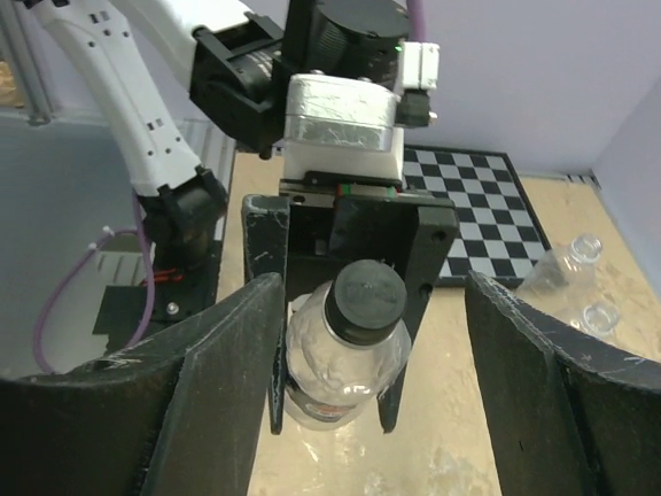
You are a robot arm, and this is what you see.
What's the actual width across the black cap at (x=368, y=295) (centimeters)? Around 2.8 cm
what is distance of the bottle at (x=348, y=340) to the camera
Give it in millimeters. Around 178 mm
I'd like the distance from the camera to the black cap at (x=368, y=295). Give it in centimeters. Around 17.2 cm
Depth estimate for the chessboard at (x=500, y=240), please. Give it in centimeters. Around 73.0 cm
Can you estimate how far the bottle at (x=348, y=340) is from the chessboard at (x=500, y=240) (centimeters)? Around 59.2 cm
